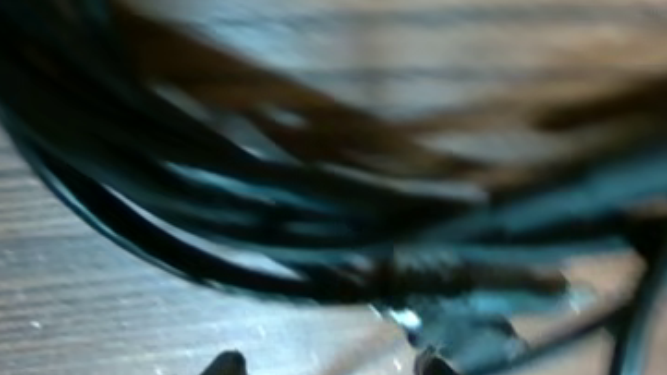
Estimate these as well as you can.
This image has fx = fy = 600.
**depth of the point at (65, 300) relative to the point at (146, 148), how much more
(a) 14 millimeters
(b) 29 millimeters**
b

**Can you measure the point at (146, 148) to the point at (222, 290)?
(a) 39 millimeters
(b) 66 millimeters
(c) 111 millimeters**
a

**distance camera the point at (464, 283)
(a) 371 millimeters
(b) 662 millimeters
(c) 208 millimeters
(d) 116 millimeters**
d

**Is the point at (222, 290) at a shallower depth than the point at (50, 63)?
(a) Yes
(b) No**
b

**How far does the camera sit from the point at (167, 109)?
(a) 39 millimeters
(b) 76 millimeters**
b

**Where along the depth axis is the point at (562, 133), counting from the camera?
(a) 182 millimeters
(b) 93 millimeters
(c) 358 millimeters
(d) 47 millimeters**
b

